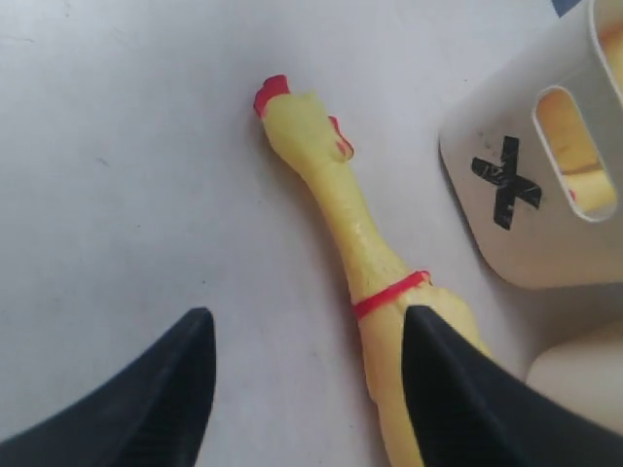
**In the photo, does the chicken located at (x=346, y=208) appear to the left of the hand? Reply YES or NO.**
NO

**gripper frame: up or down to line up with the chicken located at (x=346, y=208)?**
down

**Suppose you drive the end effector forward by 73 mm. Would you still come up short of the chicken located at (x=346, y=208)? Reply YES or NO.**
YES

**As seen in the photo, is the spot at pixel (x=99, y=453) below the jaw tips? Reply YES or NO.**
YES

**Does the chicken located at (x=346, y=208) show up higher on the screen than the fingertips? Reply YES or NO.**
YES

